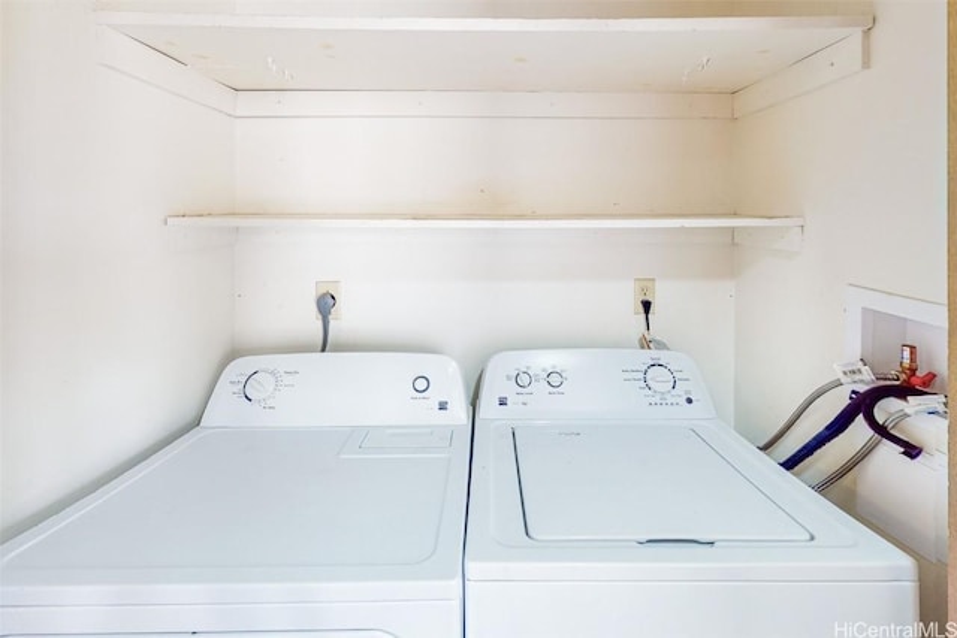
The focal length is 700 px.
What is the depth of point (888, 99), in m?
1.193
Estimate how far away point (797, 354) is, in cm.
150.1
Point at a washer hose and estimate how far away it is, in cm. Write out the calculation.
Location: (851, 416)
Edge pixels: (781, 462), (927, 393)
Apparent size = √((927 − 781)² + (462 − 393)²) = 161 px
Real size ≈ 28.4 cm
Distance = focal length × real size / apparent size = 700 × 28.4 / 161 = 123.5 cm
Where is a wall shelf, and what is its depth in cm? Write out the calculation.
Location: (485, 51)
Edge pixels: (96, 15), (868, 27)
Apparent size = √((868 − 96)² + (27 − 15)²) = 772 px
Real size ≈ 153.0 cm
Distance = focal length × real size / apparent size = 700 × 153.0 / 772 = 138.7 cm
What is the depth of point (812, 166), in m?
1.420
